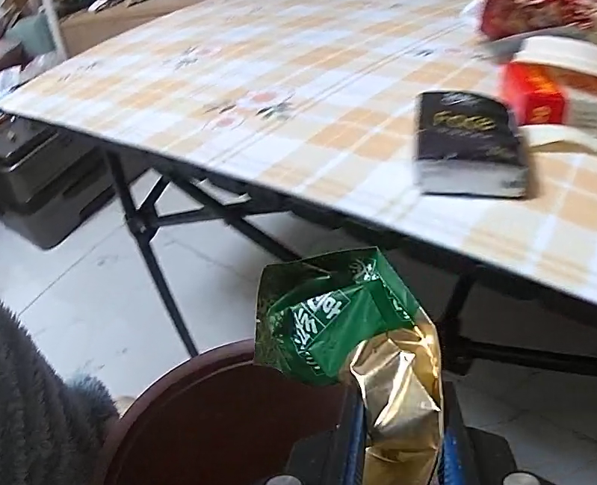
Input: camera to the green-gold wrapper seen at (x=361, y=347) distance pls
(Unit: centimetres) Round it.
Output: about 12 cm
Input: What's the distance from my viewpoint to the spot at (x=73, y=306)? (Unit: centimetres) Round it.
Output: about 94 cm
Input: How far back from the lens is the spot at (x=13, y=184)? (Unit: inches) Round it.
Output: about 39 in
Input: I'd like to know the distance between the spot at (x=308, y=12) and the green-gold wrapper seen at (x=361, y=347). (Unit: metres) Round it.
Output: about 0.50 m
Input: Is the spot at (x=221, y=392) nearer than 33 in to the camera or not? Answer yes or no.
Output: yes
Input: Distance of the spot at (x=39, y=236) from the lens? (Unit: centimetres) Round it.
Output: about 110 cm
